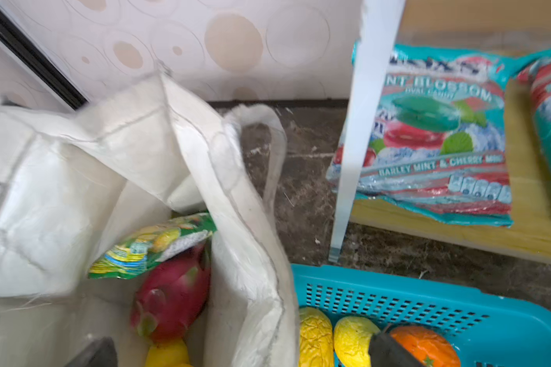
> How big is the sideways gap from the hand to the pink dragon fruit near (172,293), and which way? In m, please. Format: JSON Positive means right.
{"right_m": -0.084}
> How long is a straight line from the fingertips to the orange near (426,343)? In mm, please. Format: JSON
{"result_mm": 269}
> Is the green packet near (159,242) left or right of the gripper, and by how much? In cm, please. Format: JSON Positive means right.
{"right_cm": -8.7}
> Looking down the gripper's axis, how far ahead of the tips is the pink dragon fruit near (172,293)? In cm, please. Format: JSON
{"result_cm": 17.5}
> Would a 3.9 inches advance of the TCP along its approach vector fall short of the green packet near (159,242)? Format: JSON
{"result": true}
